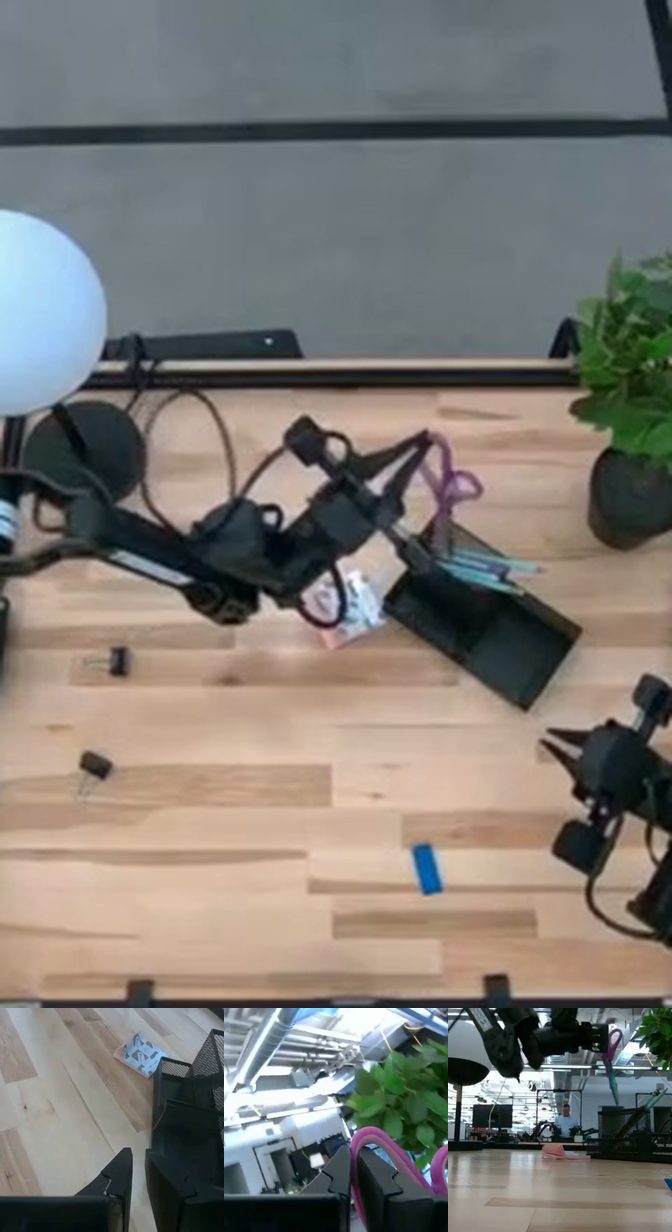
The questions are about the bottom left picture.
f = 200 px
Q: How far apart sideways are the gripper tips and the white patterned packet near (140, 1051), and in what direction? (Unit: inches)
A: right 1
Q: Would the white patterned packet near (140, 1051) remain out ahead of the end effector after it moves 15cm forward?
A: Yes.
